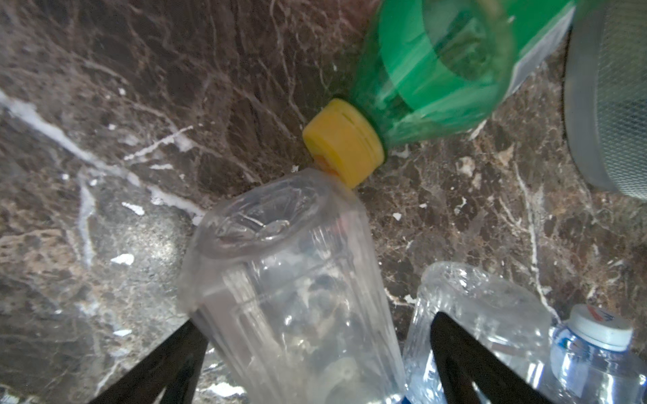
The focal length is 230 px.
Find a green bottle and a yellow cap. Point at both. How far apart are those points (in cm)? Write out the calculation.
Green bottle: pixel (452, 54), depth ≈ 7.4 cm
Yellow cap: pixel (340, 136), depth ≈ 7.9 cm
Offset in the image plane ≈ 4.3 cm
Depth offset = 7.9 - 7.4 = 0.5 cm
Straight-line distance = √(offset in the image plane² + depth offset²) = √(4.3² + 0.5²) = 4.3 cm
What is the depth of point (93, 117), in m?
0.092
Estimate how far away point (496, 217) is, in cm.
17.0
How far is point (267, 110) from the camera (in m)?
0.110
